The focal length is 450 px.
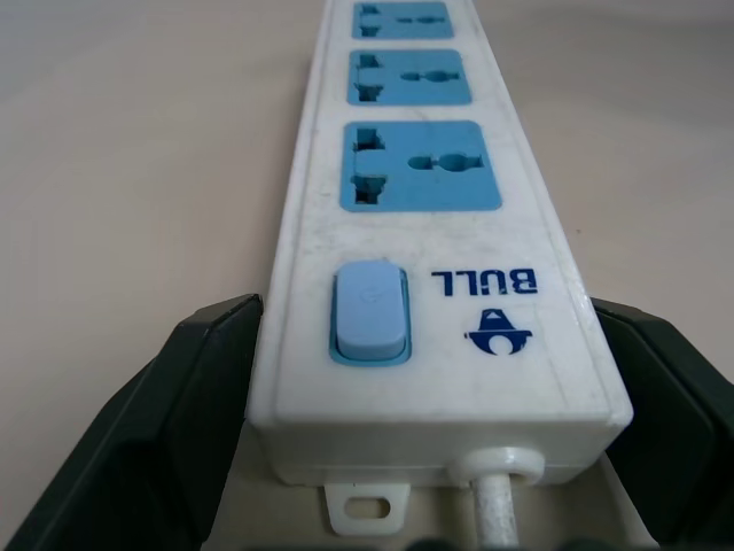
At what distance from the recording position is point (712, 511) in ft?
0.199

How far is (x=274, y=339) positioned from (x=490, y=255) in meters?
0.039

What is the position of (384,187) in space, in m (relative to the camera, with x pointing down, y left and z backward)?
(-0.018, -0.004, -0.091)

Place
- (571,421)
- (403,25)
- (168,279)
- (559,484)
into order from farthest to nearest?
1. (403,25)
2. (168,279)
3. (559,484)
4. (571,421)

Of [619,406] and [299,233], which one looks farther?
[299,233]

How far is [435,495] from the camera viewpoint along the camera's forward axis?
0.274ft

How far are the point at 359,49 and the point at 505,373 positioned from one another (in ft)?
0.344

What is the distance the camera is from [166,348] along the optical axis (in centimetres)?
7.0

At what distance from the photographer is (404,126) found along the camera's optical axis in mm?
103

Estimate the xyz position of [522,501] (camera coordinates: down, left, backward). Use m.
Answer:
(0.041, -0.029, -0.082)

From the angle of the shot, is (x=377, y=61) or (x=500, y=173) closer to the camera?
(x=500, y=173)

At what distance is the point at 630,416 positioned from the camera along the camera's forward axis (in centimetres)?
6.1

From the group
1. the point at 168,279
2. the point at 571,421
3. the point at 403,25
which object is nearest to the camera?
the point at 571,421

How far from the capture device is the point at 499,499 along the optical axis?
67 mm

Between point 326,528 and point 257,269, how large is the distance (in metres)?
0.063

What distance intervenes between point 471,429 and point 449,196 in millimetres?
45

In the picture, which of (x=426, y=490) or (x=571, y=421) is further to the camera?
(x=426, y=490)

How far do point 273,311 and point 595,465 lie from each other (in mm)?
67

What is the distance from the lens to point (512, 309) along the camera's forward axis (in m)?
0.071

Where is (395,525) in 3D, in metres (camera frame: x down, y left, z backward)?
(0.043, -0.005, -0.078)

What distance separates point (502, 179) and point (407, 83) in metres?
0.043

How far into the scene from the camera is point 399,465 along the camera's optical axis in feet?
0.239

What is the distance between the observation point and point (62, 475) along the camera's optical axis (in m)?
0.055
